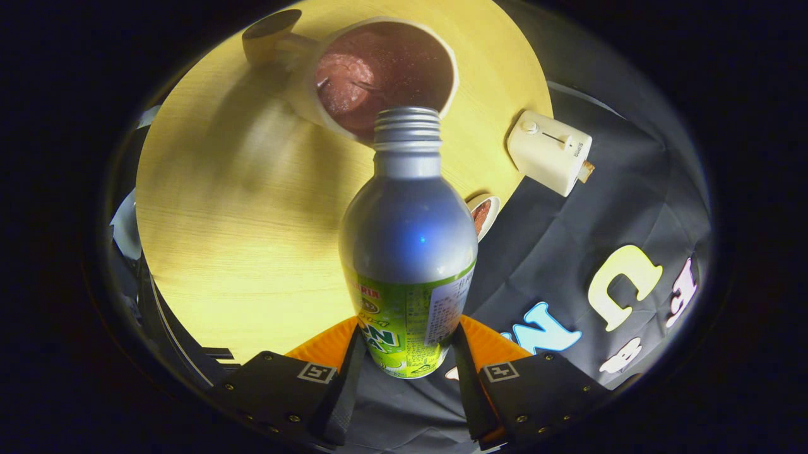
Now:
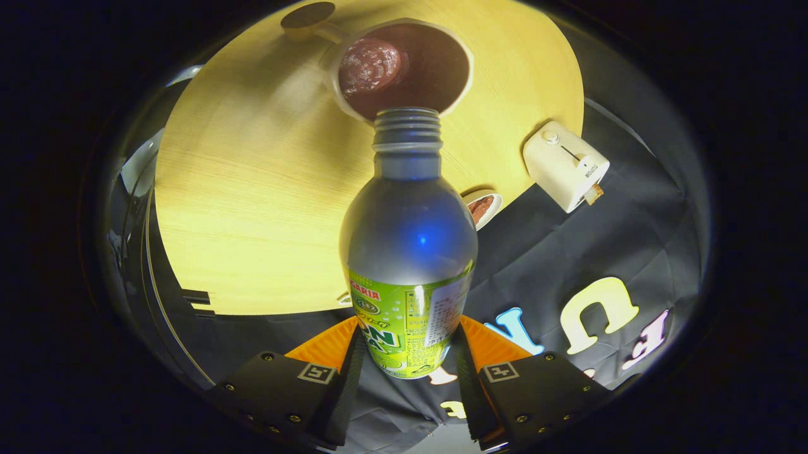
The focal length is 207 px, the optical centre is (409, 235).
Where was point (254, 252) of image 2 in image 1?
[265, 307]
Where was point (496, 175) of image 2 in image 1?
[487, 178]
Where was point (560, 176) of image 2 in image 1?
[550, 162]
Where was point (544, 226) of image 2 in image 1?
[545, 216]
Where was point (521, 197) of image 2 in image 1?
[516, 193]
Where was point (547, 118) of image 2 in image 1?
[520, 109]
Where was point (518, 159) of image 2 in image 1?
[504, 156]
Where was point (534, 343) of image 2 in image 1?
[569, 330]
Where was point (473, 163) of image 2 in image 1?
[463, 170]
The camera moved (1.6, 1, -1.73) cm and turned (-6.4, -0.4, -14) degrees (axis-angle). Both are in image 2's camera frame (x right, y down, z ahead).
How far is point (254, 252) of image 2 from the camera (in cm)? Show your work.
Same point in image 1: (265, 307)
Lens distortion: too large to triangulate
Depth: about 27.9 cm
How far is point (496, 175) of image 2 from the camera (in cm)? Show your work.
Same point in image 1: (487, 178)
Lens distortion: too large to triangulate
Depth: about 42.4 cm
